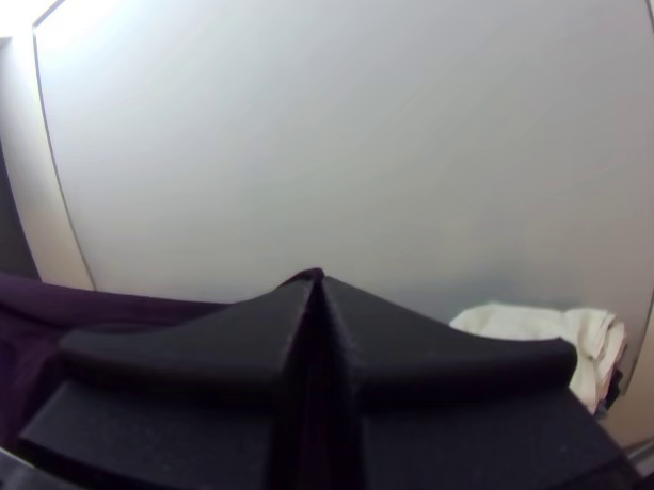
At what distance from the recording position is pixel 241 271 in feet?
3.224

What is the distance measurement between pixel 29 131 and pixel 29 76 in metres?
0.234

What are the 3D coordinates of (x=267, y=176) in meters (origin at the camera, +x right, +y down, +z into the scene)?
(-0.141, -0.160, 0.844)

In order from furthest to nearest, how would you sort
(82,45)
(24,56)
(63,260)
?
(63,260) → (24,56) → (82,45)

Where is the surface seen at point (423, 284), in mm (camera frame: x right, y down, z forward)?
(225, 98, 845)

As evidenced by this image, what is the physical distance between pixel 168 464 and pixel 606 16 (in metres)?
0.886

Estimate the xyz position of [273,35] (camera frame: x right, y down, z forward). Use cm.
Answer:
(-11.7, -45.3, 69.9)

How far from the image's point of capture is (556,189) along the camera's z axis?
0.670 meters

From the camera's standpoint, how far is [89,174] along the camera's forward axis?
103.6 centimetres

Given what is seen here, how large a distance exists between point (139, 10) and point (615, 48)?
3.883 feet

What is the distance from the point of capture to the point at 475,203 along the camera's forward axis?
73.6 cm

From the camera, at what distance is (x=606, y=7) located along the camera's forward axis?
1.537 feet

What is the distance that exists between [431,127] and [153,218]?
2.678 ft

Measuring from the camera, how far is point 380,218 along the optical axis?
31.86 inches

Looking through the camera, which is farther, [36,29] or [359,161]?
[36,29]

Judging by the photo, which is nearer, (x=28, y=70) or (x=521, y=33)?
(x=521, y=33)

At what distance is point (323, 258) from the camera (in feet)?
2.924

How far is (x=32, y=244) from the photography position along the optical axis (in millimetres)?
1372

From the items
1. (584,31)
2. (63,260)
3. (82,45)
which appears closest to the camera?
(584,31)

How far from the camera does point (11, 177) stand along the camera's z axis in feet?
4.130

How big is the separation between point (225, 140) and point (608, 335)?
0.883 meters

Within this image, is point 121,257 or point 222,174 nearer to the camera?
point 222,174

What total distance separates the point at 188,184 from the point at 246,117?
26.1 centimetres
